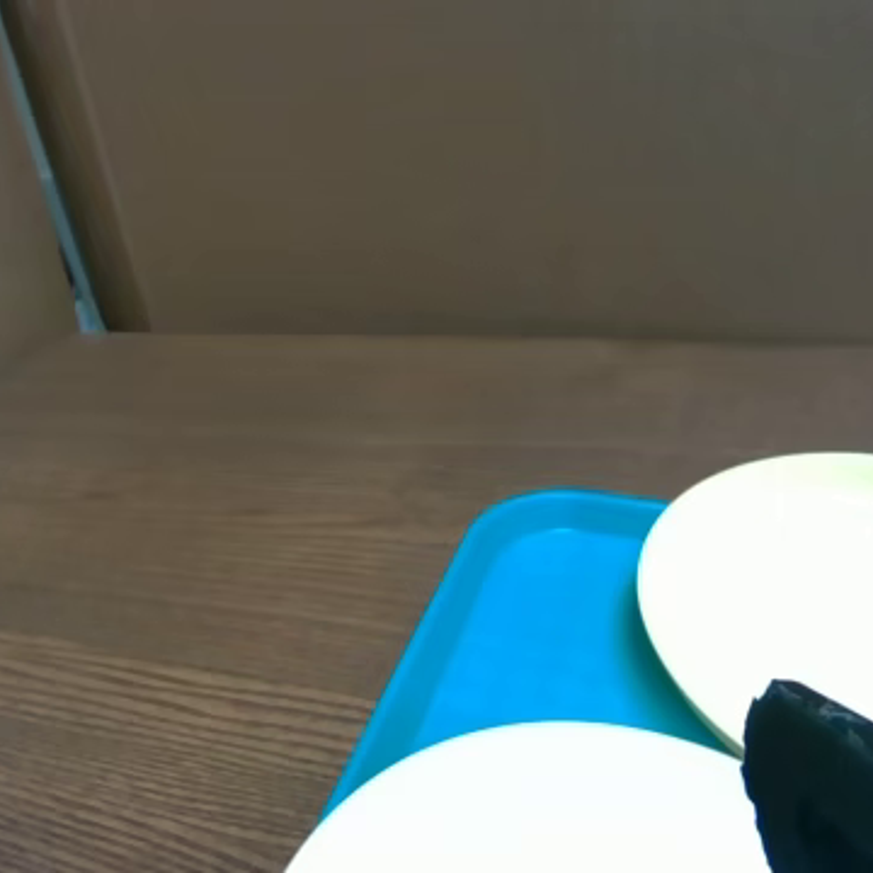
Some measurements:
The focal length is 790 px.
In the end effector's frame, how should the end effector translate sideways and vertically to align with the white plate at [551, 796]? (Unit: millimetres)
Aligning the claw with the white plate at [551, 796] in the gripper's own frame takes 57 mm right and 137 mm down.
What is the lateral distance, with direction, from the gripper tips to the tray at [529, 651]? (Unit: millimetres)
66 mm right to line up with the tray at [529, 651].
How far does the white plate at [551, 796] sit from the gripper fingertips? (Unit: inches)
7.1 in from the fingertips.
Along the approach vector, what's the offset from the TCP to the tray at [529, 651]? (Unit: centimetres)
The tray at [529, 651] is 18.1 cm ahead.
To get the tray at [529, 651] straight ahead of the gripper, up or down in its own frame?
To aim directly at the tray at [529, 651], the end effector must shift, in its own frame, down.
